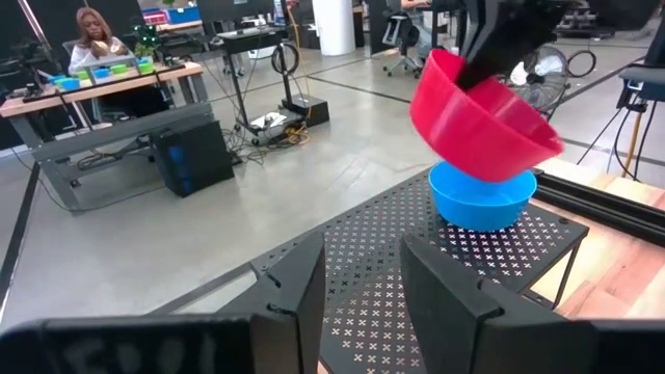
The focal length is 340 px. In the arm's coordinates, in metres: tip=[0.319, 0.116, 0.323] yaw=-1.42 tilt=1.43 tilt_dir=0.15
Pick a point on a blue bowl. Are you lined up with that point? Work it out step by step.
Blue bowl: pixel (481, 206)
Spot straight below the gripper: below the image
Offset right in the image: about 0.141 m
Offset up in the image: about 0.220 m
Image right, in the arm's axes = (cos(yaw), sin(yaw)) = (cos(-1.42), sin(-1.42)) = (0.150, -0.989)
Image up, in the arm's axes = (-sin(yaw), cos(yaw)) = (0.989, 0.150)
Move = offset right * image right + offset up * image up = 0.141 * (0.150, -0.989) + 0.220 * (0.989, 0.150) = (0.239, -0.106) m
Goal = tip + move = (0.319, 0.116) + (0.239, -0.106) = (0.558, 0.010) m
Length of the move = sqrt(0.239^2 + (-0.106)^2) = 0.261 m
Lined up (within 0.02 m)? 0.261 >= 0.02, so no
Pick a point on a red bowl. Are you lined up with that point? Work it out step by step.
Red bowl: pixel (479, 125)
Spot straight below the gripper: below the image
Offset right in the image: about 0.076 m
Offset up in the image: about 0.108 m
Image right, in the arm's axes = (cos(yaw), sin(yaw)) = (cos(-1.42), sin(-1.42)) = (0.150, -0.989)
Image up, in the arm's axes = (-sin(yaw), cos(yaw)) = (0.989, 0.150)
Move = offset right * image right + offset up * image up = 0.076 * (0.150, -0.989) + 0.108 * (0.989, 0.150) = (0.118, -0.059) m
Goal = tip + move = (0.319, 0.116) + (0.118, -0.059) = (0.437, 0.057) m
Length of the move = sqrt(0.118^2 + (-0.059)^2) = 0.132 m
Lined up (within 0.02 m)? 0.132 >= 0.02, so no
